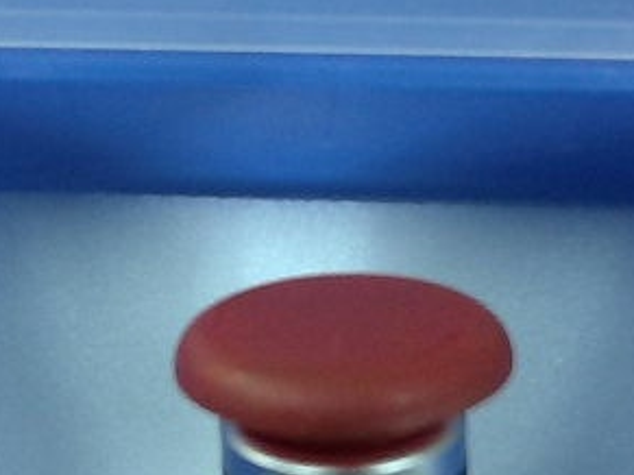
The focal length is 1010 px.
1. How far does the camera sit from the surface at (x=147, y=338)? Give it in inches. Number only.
7.9
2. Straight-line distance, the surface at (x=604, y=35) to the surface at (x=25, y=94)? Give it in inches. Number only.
3.7
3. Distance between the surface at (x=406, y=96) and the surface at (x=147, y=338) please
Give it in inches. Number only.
2.9
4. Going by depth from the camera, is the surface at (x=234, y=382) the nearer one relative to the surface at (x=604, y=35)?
yes
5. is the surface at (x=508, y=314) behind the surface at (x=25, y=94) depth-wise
yes
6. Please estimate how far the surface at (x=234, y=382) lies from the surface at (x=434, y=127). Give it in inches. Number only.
2.6
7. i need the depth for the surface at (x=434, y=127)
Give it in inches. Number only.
6.9
